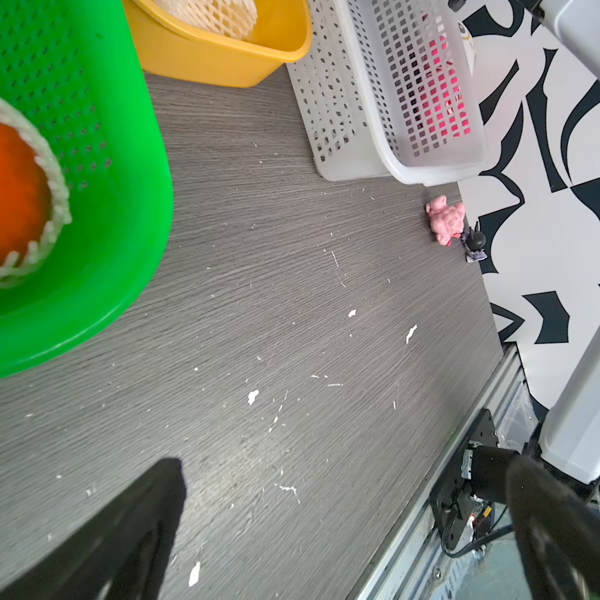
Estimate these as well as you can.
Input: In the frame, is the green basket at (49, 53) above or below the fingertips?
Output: Above.
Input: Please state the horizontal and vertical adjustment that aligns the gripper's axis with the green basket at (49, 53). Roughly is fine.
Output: 0.12 m to the left and 0.11 m up.
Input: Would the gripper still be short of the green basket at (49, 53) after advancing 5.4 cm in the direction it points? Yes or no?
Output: Yes.
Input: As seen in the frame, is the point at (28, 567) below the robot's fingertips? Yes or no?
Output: Yes.
